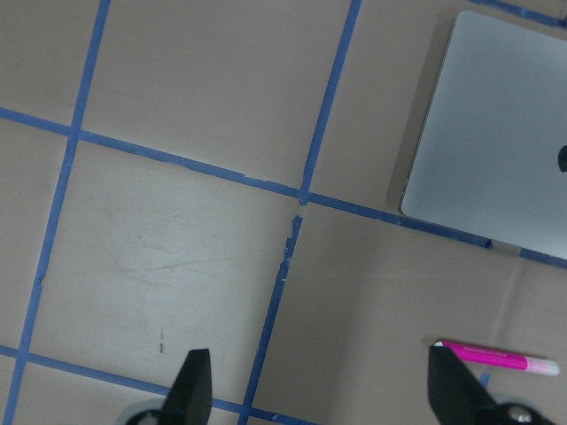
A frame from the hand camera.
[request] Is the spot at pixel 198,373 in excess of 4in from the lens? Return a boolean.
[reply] true
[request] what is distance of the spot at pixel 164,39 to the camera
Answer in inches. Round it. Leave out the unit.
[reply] 16
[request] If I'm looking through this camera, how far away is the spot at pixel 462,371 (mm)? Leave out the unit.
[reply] 127
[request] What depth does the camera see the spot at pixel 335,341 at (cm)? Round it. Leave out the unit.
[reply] 44
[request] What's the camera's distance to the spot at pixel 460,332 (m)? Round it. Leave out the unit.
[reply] 0.44
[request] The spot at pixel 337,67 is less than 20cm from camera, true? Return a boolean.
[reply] false
